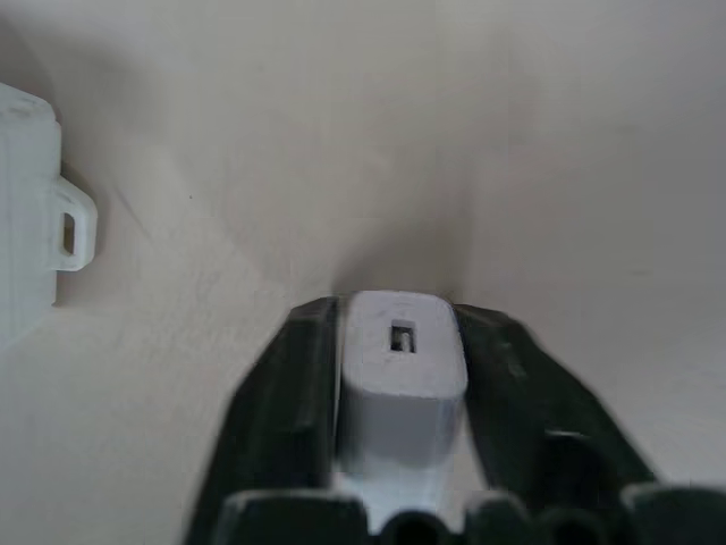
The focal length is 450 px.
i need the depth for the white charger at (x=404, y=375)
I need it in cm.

7.9 cm

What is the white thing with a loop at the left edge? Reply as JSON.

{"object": "white plastic case or housing with a loop-shaped tab"}

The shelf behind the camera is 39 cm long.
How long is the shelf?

39 cm

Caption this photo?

A black gripper holds a small white block with a slot in its end above a pale surface.

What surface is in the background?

A plain, pale off-white surface

